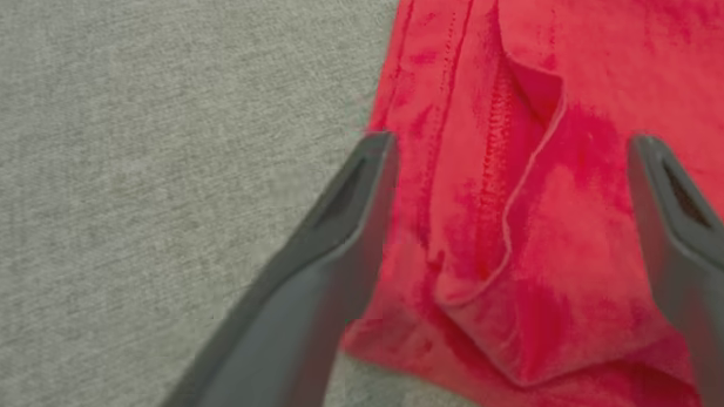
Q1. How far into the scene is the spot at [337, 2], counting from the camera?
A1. 183 millimetres

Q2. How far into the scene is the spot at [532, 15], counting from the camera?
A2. 157 millimetres

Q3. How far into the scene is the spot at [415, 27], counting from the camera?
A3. 166 millimetres

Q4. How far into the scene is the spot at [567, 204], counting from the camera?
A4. 128 millimetres

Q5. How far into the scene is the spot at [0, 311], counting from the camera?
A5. 144 millimetres

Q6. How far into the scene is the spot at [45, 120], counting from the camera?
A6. 170 millimetres

